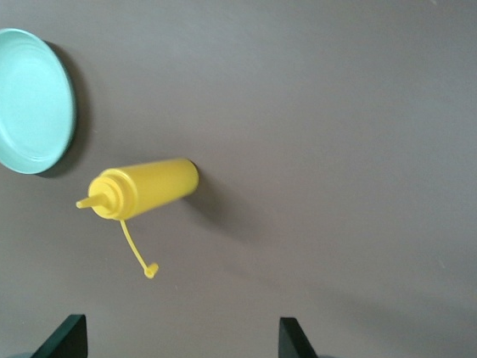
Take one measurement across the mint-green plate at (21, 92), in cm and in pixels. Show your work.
Physical span ≈ 19.8 cm
Edges: (4, 28), (39, 172)
Apparent span = √((39 - 4)² + (172 - 28)²) = 148 px
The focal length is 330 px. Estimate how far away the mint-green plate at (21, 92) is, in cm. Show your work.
Distance = focal length × physical span / apparent span = 330 × 19.8 / 148 = 44.1 cm
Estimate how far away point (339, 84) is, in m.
0.325
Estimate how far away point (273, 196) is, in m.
0.375
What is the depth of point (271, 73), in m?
0.348
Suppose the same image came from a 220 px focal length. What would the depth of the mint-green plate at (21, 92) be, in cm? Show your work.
Distance = focal length × physical span / apparent span = 220 × 19.8 / 148 = 29.4 cm
